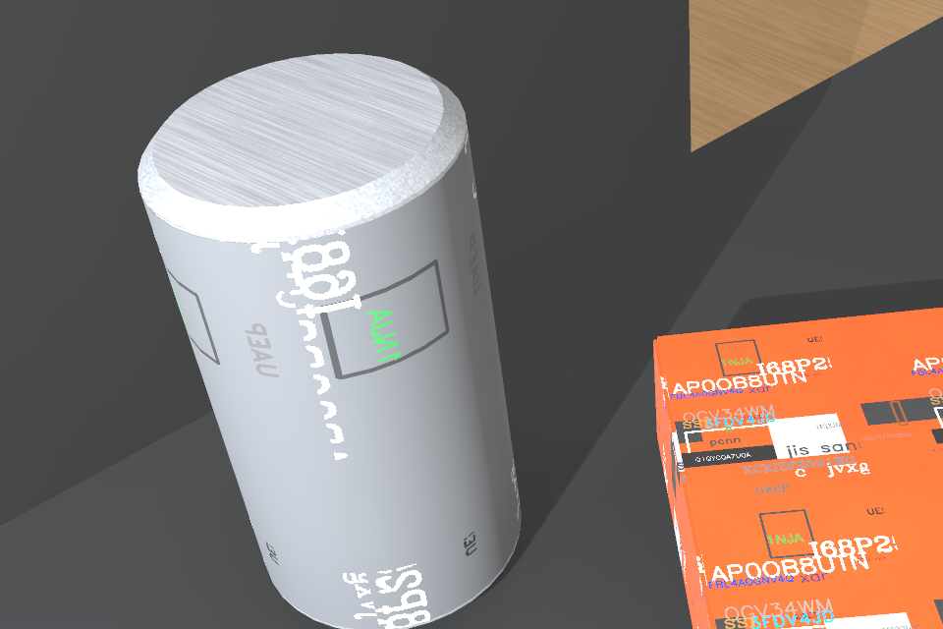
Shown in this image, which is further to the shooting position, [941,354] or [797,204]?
[797,204]

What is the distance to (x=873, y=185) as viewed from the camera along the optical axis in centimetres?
42.2

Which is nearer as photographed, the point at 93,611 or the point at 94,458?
the point at 93,611

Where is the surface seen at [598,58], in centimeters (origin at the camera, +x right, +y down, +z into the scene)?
(8.7, -17.5, 87.0)

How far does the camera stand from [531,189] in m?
0.889

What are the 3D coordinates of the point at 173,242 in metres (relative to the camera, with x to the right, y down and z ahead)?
(-0.056, -0.014, 0.241)

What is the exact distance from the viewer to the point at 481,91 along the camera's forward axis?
82.1 centimetres

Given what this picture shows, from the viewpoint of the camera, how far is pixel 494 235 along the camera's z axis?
2.913ft

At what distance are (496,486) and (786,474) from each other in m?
0.065

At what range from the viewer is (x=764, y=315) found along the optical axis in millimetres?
377

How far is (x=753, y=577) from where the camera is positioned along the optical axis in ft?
0.853

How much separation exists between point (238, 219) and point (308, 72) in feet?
0.169

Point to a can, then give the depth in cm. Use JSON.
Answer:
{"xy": [344, 329], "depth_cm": 24.2}

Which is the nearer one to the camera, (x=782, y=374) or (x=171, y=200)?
(x=171, y=200)

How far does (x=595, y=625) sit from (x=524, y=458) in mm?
58

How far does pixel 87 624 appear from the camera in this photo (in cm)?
31.7

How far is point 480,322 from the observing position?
0.880ft

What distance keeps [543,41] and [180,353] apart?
1.008 feet
